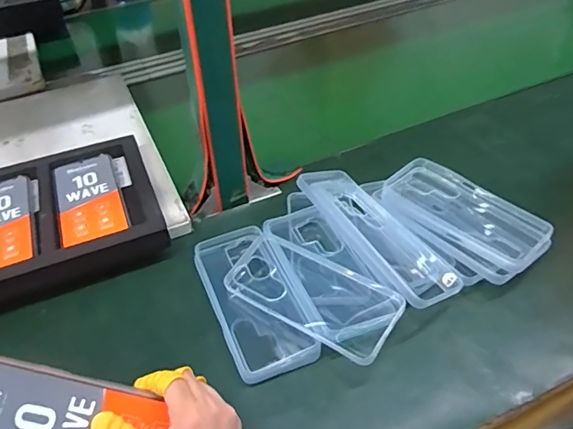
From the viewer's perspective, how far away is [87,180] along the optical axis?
0.60m

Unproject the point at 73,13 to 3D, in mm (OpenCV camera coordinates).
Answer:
(-571, -538, 1236)

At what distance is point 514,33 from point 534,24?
0.168 feet

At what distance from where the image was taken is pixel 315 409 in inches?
16.55

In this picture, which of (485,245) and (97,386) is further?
(485,245)

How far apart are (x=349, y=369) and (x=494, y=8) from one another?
105.7cm

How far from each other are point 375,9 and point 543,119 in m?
0.54

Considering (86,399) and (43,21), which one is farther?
(43,21)

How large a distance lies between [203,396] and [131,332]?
152 millimetres

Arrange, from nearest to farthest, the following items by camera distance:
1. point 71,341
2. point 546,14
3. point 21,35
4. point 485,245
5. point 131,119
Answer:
point 71,341 → point 485,245 → point 131,119 → point 21,35 → point 546,14

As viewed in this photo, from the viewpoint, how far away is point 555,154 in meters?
0.70

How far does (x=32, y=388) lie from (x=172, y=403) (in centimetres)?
9.9

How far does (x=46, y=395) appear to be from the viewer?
327 mm

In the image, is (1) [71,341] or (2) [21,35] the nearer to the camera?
(1) [71,341]

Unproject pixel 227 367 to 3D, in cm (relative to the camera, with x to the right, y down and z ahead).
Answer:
(-5.6, 14.5, 44.8)

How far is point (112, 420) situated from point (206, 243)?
248 mm

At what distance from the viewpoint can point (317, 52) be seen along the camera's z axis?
106.8cm

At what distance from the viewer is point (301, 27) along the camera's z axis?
1088mm

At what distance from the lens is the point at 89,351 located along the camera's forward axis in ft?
1.50

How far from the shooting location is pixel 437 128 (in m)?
0.73

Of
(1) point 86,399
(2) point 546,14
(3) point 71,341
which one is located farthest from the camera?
(2) point 546,14

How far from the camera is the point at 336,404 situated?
42.4cm

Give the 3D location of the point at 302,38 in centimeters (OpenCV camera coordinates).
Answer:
(3.5, -39.6, 107.6)
